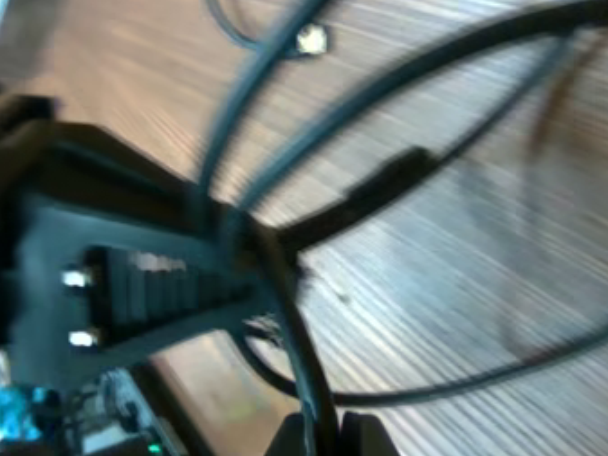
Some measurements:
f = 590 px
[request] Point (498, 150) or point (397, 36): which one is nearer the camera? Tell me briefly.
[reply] Closer: point (498, 150)
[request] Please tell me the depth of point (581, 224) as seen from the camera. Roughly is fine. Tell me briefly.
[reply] Close to 187 millimetres.
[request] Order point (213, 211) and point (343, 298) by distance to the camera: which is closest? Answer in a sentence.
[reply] Point (213, 211) is closer to the camera.
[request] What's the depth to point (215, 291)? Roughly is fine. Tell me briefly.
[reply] Roughly 176 millimetres.
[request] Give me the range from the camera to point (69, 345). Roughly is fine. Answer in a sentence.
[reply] The depth is 166 millimetres.
